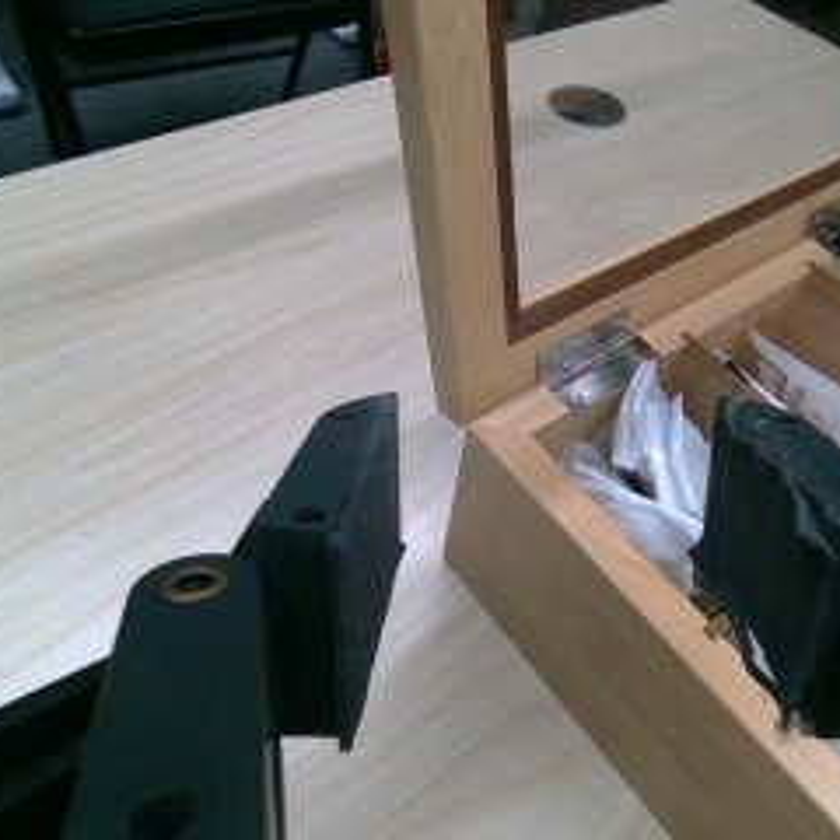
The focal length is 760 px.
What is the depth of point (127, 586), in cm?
24.1
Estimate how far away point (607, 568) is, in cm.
18.3
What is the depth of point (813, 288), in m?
0.269
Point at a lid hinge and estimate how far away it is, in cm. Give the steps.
Pixel: (589, 365)
Edge pixels: (578, 337), (608, 392)
Size in the image = √((608 − 578)² + (392 − 337)²) = 63 px
True size ≈ 1.9 cm
Depth = focal length × true size ÷ size in the image = 760 × 1.9 ÷ 63 = 22.9 cm
